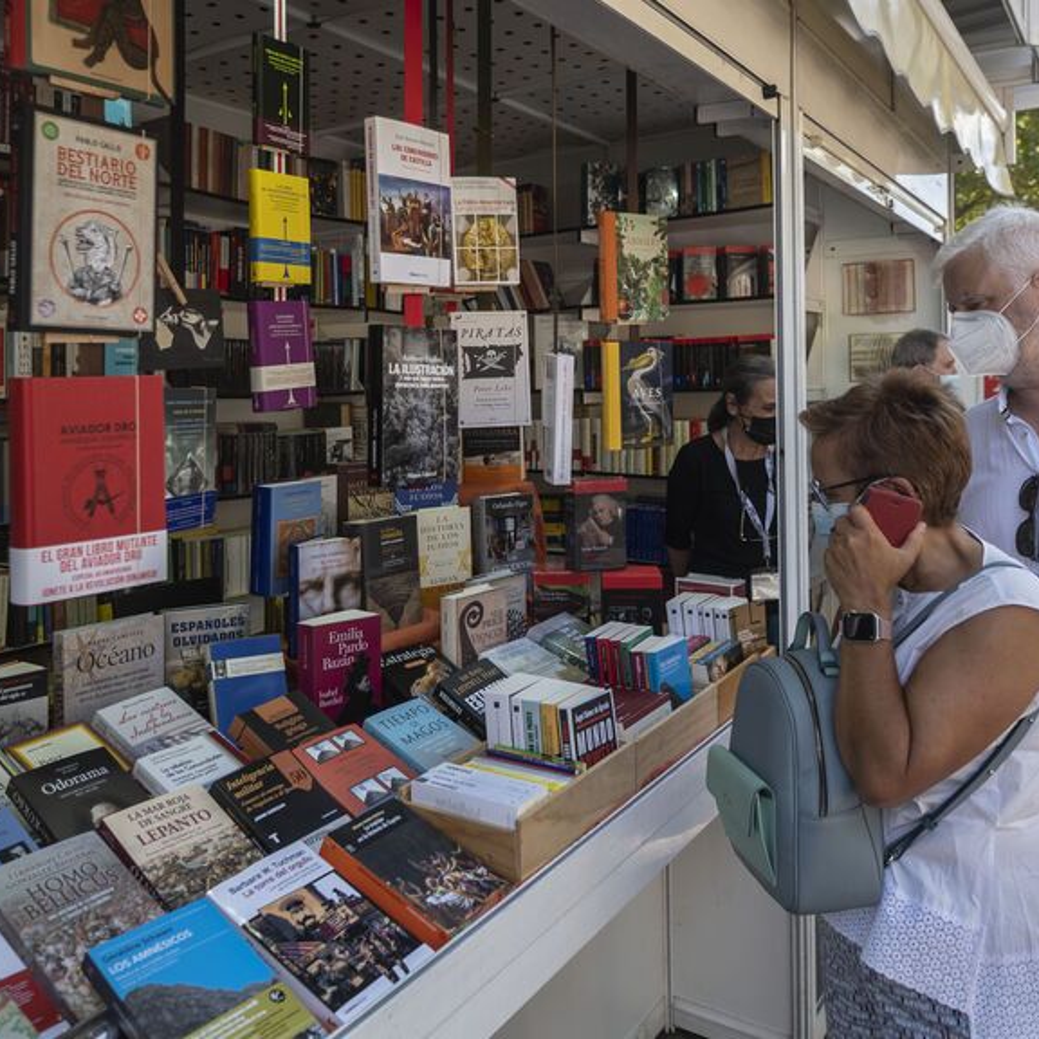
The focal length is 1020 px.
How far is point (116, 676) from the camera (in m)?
1.792
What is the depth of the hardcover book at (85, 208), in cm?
126.5
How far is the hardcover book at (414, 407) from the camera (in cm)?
210.5
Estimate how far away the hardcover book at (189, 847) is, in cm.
140.6
